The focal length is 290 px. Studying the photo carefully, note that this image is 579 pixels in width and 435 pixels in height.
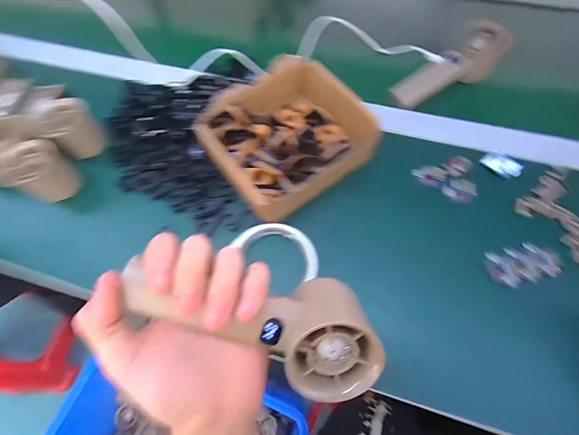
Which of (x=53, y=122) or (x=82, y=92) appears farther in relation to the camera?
(x=82, y=92)

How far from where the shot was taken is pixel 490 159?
1.138ft

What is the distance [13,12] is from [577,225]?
1.109 m

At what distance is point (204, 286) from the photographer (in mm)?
163

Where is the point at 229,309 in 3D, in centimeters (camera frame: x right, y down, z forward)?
(-3.4, 5.3, 16.4)

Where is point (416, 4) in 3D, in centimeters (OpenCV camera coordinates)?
(35.3, -59.1, 79.3)

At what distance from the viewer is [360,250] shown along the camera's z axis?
1.587 ft

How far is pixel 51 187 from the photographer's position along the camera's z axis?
1.143 ft

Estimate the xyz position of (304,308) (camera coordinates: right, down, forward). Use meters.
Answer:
(0.010, 0.059, 0.185)

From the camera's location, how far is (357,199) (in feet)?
1.530

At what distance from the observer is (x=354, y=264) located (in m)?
0.493

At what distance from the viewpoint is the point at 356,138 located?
0.366 m

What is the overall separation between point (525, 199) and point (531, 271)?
87 millimetres

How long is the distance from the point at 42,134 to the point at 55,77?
0.174 m

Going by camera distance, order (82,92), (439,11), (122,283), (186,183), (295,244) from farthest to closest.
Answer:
(439,11)
(82,92)
(186,183)
(295,244)
(122,283)

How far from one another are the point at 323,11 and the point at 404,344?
1.135 m

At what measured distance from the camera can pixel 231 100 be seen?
0.338 metres

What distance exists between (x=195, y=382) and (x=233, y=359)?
25 mm

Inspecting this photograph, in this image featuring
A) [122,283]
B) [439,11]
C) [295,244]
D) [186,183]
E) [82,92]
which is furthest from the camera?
[439,11]

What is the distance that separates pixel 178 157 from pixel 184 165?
0.015 m

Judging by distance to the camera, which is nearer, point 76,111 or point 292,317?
point 292,317

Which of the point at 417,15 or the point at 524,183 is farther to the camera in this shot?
the point at 417,15

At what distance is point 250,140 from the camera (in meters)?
0.341
